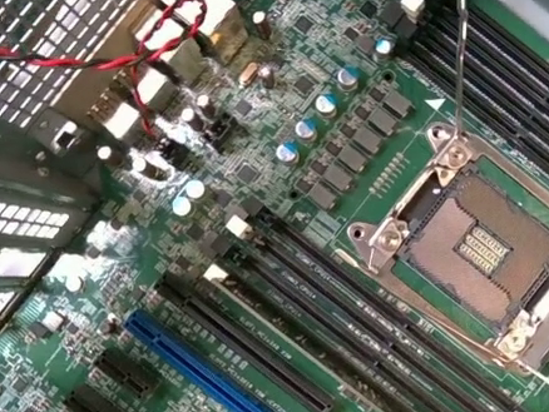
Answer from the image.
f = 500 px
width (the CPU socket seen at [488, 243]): 0.057 m
